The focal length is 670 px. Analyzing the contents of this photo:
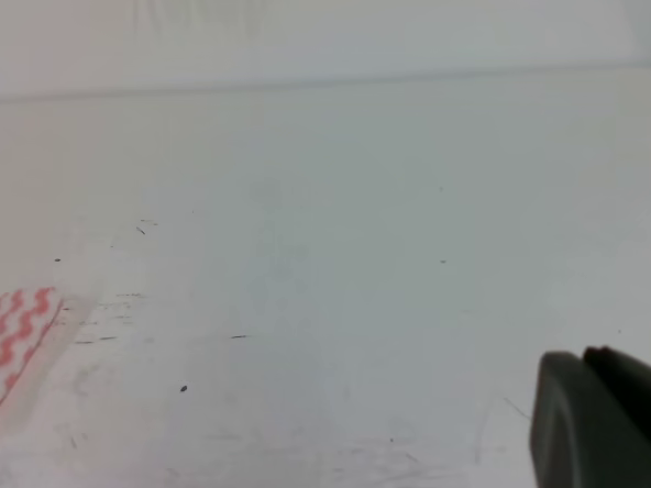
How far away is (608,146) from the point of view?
1.760 ft

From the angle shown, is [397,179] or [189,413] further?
[397,179]

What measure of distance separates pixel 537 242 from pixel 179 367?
238 mm

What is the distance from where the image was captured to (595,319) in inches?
14.51

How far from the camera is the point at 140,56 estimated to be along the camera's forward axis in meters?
0.694

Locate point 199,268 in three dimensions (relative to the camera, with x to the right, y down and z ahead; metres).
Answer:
(-0.082, 0.016, 0.433)

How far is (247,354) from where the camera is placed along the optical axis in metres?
0.359

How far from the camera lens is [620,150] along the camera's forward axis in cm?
53.2

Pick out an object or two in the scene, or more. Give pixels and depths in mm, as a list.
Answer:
- pink towel [10,332]: 379 mm

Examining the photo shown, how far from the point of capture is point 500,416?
314mm

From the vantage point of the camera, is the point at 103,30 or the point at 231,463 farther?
the point at 103,30

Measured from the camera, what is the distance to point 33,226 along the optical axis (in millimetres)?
494

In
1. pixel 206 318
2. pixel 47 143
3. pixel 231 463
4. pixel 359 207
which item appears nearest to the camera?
pixel 231 463

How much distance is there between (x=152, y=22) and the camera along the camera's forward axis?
0.673m

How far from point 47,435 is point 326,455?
0.436ft

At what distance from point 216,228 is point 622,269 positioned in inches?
10.50

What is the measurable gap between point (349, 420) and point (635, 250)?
0.738 feet

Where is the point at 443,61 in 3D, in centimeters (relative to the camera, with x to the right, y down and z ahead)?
(12.1, -18.7, 69.1)
